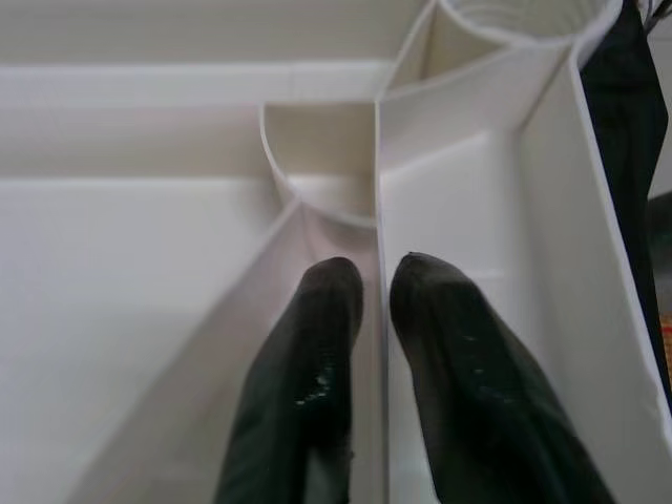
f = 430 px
Along the camera's viewing axis, the spot at (481, 162) is 0.145 metres out.
The direct distance between the spot at (422, 302) and the spot at (566, 89) works out to 0.098 metres.
Of the spot at (422, 302) and the spot at (182, 206), the one with the larger depth is the spot at (182, 206).
